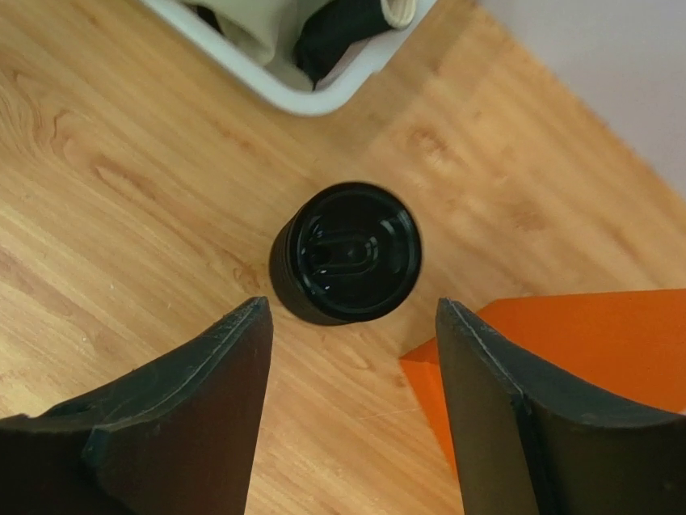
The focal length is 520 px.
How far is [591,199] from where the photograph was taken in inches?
19.82

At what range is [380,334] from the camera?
0.427 m

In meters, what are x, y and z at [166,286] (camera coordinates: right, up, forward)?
(-0.129, -0.021, 0.386)

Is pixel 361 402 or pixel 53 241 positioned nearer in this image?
pixel 53 241

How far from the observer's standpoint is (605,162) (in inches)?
20.23

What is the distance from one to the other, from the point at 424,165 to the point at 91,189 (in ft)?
0.876

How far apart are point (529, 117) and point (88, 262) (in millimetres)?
405

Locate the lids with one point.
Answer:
[347,252]

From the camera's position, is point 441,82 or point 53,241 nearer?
point 53,241

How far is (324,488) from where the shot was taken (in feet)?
1.313

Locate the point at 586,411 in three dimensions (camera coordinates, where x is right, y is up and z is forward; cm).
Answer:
(3.3, -2.1, 7.0)

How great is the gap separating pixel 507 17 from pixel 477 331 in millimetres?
464

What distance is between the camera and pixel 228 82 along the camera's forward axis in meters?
0.417

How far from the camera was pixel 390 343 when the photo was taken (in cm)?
42.9

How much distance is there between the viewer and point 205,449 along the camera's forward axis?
0.287 feet

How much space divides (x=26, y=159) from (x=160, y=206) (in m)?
0.095

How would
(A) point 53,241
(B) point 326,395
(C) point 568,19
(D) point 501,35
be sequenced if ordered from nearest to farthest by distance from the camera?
1. (A) point 53,241
2. (B) point 326,395
3. (C) point 568,19
4. (D) point 501,35

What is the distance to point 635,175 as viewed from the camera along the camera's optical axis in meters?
0.523
